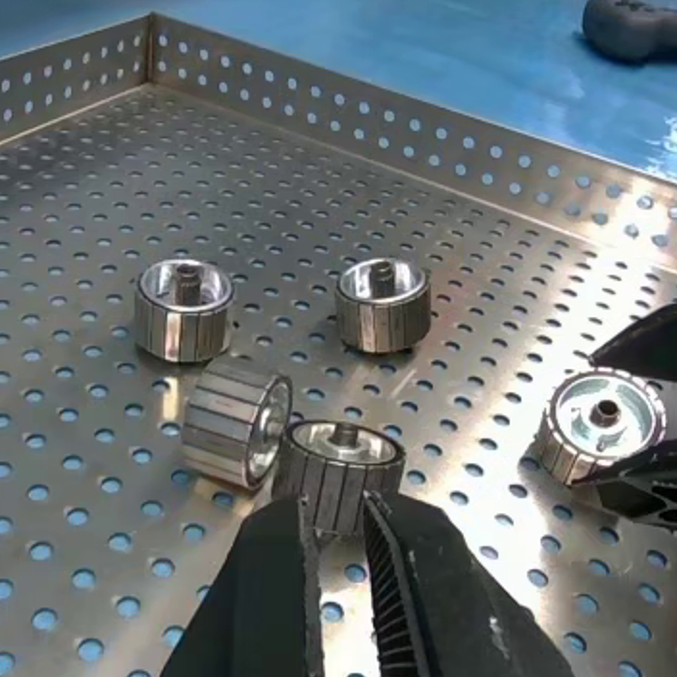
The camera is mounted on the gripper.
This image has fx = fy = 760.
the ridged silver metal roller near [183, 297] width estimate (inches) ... 1.3
